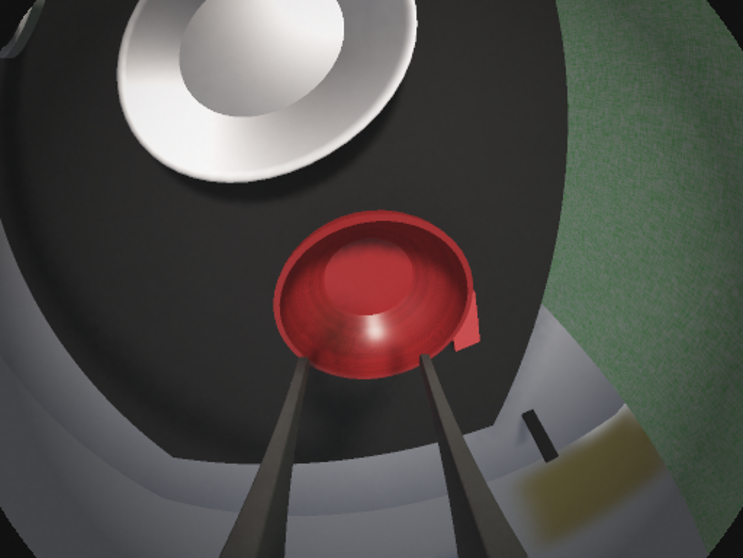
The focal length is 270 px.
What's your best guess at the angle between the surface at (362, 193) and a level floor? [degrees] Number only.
0
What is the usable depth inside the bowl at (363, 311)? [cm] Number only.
4
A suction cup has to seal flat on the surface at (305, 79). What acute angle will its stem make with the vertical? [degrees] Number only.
0
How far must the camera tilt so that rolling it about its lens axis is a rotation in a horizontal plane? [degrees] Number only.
32
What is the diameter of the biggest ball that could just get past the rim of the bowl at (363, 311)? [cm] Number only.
12
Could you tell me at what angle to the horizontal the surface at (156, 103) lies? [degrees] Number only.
29
